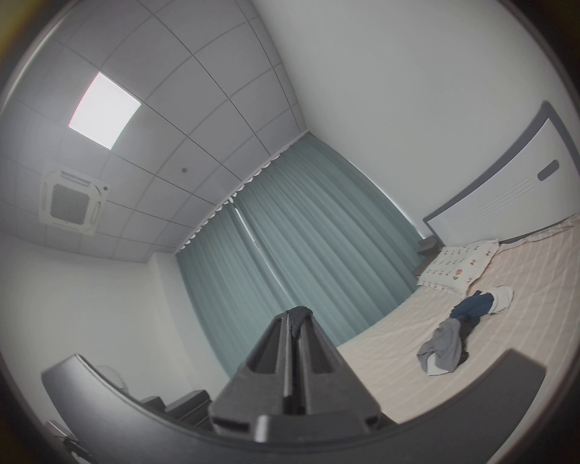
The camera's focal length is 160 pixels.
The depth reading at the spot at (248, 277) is 2.05 m.
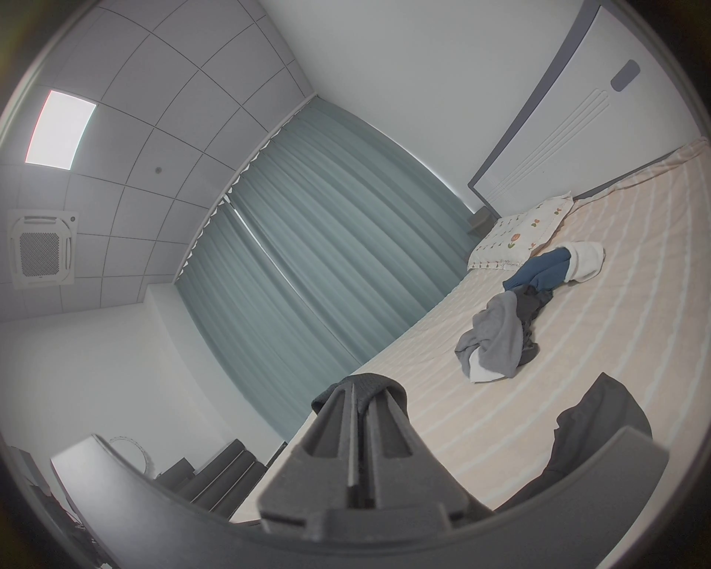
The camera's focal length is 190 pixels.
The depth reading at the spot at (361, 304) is 1.71 m.
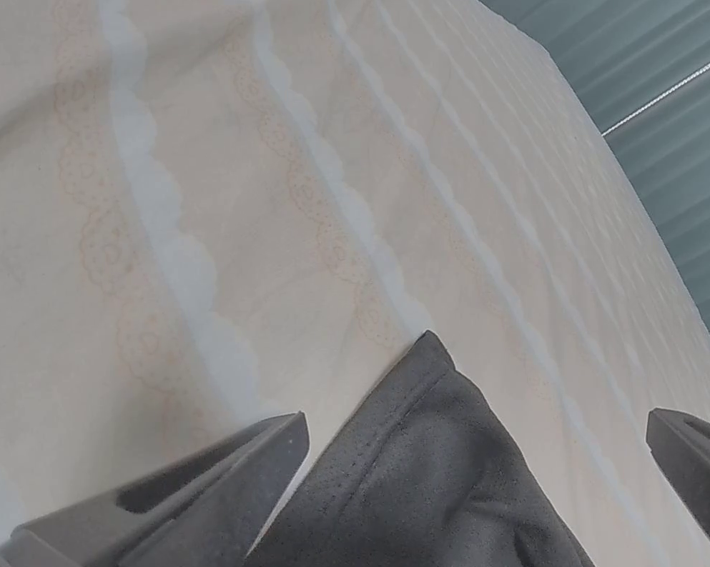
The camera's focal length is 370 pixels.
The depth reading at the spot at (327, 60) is 0.20 m.
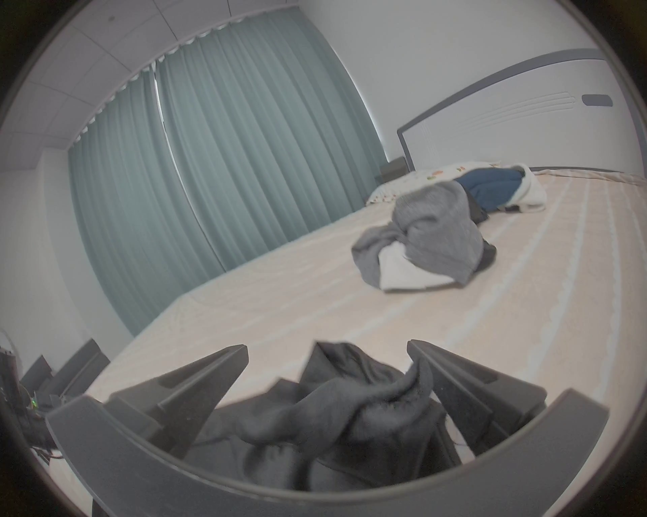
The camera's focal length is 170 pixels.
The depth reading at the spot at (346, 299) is 0.27 m.
